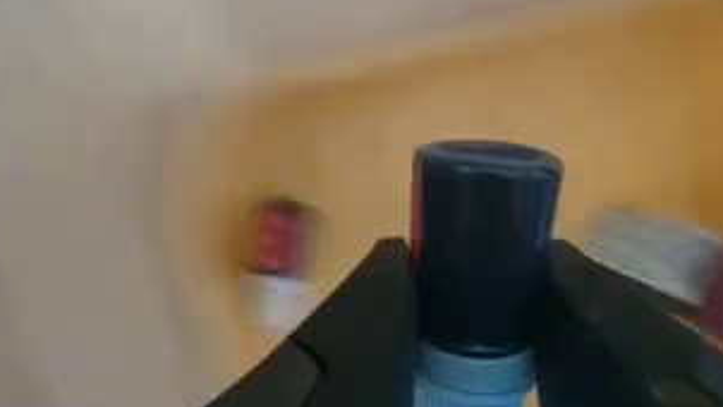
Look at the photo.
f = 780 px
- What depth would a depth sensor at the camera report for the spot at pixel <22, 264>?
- 24.9 centimetres
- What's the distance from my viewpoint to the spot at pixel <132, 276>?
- 25.9 centimetres
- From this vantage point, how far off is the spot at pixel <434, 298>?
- 9.6 centimetres
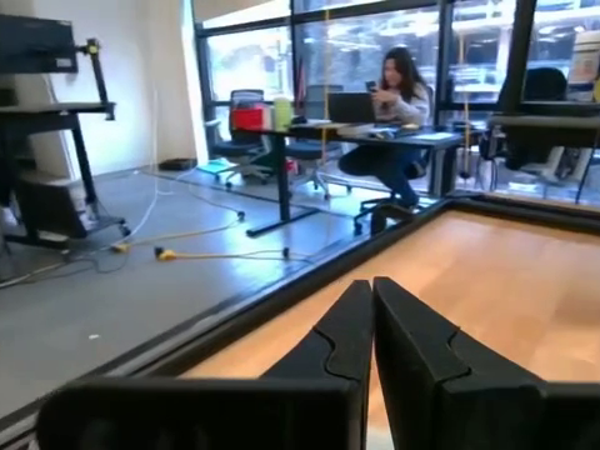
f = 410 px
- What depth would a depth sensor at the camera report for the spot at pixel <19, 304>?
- 209.2 centimetres
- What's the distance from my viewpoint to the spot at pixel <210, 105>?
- 448.3 centimetres
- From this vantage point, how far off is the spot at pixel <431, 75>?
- 331.2 centimetres
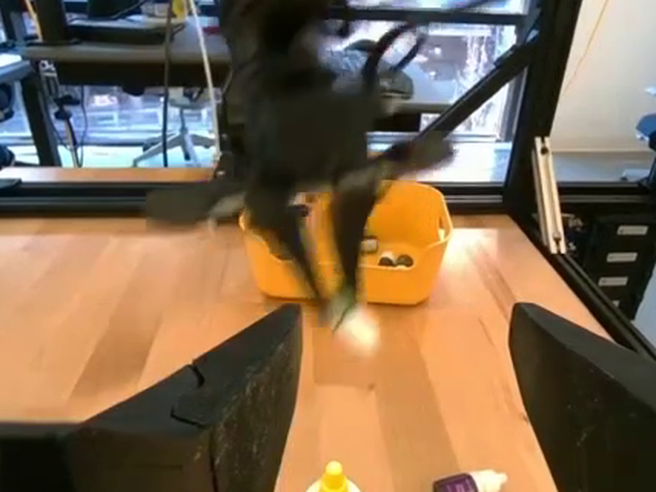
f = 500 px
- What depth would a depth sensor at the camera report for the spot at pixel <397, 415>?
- 37.7 centimetres
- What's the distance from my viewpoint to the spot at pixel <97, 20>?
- 96.4 centimetres
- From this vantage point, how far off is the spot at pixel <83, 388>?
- 39.3 centimetres
